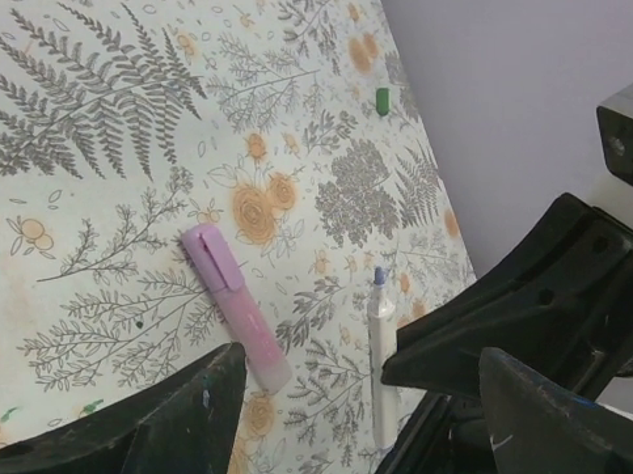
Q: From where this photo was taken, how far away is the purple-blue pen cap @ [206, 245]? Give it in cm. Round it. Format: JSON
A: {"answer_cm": 31}
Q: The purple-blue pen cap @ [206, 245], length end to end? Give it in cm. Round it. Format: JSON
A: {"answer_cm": 4}
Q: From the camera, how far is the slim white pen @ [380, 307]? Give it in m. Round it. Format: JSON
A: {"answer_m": 0.21}
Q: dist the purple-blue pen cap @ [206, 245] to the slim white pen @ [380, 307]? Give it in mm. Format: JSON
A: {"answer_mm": 141}
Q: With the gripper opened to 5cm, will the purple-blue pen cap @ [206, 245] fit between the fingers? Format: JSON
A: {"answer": true}
